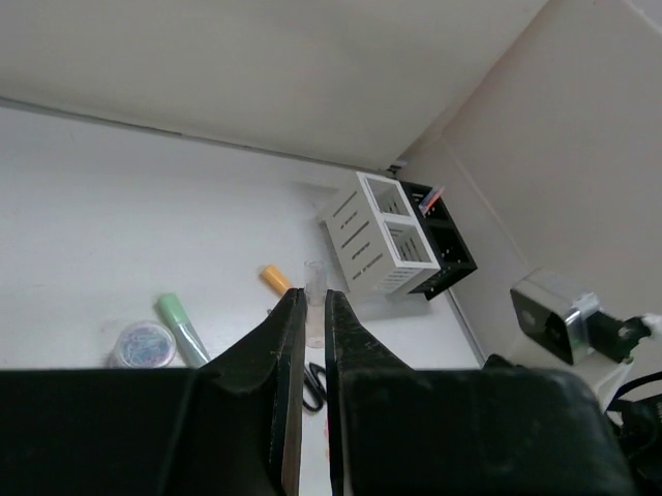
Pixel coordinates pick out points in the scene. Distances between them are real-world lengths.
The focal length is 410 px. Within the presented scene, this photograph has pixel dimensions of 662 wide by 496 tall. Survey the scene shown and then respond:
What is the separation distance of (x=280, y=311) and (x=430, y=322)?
27.82 inches

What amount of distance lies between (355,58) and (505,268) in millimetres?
515

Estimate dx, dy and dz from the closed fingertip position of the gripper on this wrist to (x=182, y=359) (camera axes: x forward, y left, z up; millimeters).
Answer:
(334, 176, -110)

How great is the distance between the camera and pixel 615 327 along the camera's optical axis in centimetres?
20.5

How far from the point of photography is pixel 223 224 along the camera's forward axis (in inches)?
24.93

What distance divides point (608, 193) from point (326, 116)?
20.69 inches

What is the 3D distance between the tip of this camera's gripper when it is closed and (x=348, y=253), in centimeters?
54.6

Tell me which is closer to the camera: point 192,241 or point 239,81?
point 192,241

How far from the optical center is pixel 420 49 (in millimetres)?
713

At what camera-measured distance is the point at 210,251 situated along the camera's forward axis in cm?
59.1

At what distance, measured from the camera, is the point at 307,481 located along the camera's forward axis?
48.8 cm

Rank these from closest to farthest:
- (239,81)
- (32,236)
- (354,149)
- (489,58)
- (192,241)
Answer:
(32,236), (192,241), (239,81), (489,58), (354,149)

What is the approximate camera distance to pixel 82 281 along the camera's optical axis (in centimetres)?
46.9

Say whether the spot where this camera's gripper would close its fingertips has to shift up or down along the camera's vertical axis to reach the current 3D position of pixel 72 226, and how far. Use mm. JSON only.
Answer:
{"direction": "up", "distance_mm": 50}

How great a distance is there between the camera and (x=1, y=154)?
1.635ft

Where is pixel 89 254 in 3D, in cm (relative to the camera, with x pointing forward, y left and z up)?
(49.1, 29.9, -0.1)

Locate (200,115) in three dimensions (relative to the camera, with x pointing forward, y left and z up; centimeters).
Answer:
(68.7, 22.8, 23.7)

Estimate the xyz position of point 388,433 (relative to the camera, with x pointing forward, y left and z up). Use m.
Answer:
(0.031, -0.004, -0.014)

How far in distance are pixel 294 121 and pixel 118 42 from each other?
31.6 cm

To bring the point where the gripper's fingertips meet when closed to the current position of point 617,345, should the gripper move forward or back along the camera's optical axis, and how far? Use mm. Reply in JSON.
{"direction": "forward", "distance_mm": 56}

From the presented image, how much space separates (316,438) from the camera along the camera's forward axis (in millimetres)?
524

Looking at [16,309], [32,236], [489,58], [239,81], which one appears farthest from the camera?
[489,58]

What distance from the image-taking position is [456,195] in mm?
954

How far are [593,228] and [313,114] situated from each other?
1.806ft

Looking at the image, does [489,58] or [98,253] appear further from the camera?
[489,58]

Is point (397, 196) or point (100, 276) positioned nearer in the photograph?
point (100, 276)

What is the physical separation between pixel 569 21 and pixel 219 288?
2.549 ft
